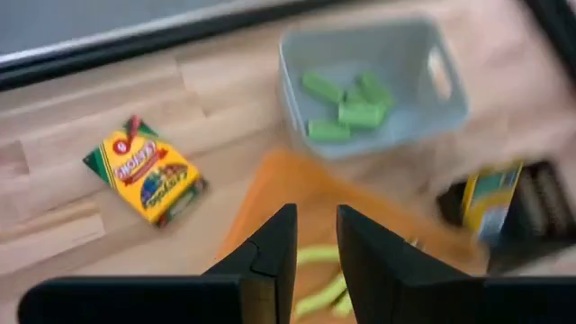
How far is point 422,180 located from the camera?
1.301 feet

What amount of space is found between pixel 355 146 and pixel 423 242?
0.152 m

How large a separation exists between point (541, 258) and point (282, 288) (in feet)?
1.556

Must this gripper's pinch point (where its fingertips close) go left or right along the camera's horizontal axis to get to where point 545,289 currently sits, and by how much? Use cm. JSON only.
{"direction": "right", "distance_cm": 2.1}

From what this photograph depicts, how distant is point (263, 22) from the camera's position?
388mm

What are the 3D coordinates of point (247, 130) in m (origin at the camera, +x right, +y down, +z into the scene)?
(-0.051, -0.041, 0.352)

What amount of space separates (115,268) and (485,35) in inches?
24.44

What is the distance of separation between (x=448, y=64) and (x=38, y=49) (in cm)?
47.1

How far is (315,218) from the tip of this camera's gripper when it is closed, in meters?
0.256

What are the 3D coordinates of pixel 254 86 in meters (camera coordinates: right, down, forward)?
(-0.045, -0.098, 0.366)

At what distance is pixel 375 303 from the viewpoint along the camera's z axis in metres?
0.069

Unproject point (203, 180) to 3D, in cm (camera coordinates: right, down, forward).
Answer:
(-9.7, 1.8, 32.7)

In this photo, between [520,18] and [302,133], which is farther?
[520,18]

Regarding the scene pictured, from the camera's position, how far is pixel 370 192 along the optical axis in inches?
14.86

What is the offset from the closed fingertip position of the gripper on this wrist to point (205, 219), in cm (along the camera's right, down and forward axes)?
(-10.4, 4.1, 21.4)

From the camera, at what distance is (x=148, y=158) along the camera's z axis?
0.310 metres

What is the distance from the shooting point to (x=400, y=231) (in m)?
0.375

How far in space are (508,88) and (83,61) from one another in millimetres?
598

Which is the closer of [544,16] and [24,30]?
[24,30]

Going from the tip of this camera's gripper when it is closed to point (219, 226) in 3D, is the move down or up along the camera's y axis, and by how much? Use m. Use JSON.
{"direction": "down", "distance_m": 0.050}

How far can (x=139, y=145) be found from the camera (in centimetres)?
31.1

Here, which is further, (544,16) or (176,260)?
(544,16)

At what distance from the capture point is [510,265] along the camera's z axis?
0.372 meters

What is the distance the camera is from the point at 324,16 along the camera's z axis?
16.23 inches
